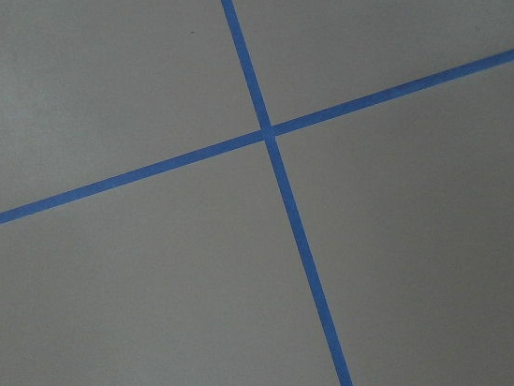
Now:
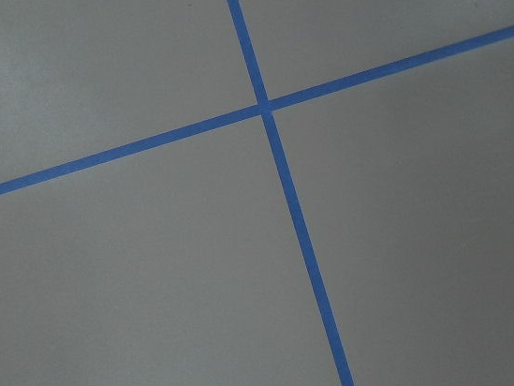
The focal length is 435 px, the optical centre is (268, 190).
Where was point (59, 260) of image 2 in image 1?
[67, 286]
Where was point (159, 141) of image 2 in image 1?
[164, 168]
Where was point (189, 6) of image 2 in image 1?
[192, 33]
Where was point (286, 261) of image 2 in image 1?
[292, 286]
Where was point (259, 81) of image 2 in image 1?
[262, 107]
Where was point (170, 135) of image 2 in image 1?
[175, 161]
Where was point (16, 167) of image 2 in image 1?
[24, 194]
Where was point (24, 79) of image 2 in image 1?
[31, 107]
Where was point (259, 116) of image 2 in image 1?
[262, 141]
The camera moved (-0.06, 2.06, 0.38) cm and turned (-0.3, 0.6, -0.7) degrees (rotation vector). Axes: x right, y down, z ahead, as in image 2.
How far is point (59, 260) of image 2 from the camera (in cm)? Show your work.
Same point in image 1: (67, 286)
Lens distortion: small
Without the rotation = (67, 286) rotated by (0.3, -0.6, 0.7) degrees = (61, 282)
Disparity in y = 282 − 260 = 22 px
Pixels from centre = 282 − 190 = 92 px
Depth = (focal length × move down − pixels from centre × move ahead) ÷ disparity = (435 × 2.06 − 92 × 0.38) ÷ 22 = (896.1 − 34.96) ÷ 22 = 861.14 ÷ 22 = 39.1 cm
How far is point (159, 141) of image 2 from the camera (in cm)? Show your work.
Same point in image 1: (164, 168)
Lens distortion: small
Without the rotation = (164, 168) rotated by (0.3, -0.6, 0.7) degrees = (159, 164)
Disparity in y = 164 − 141 = 23 px
Pixels from centre = 164 − 190 = -26 px
Depth = (focal length × move down − pixels from centre × move ahead) ÷ disparity = (435 × 2.06 − (-26) × 0.38) ÷ 23 = (896.1 − (-9.88)) ÷ 23 = 905.98 ÷ 23 = 39.4 cm
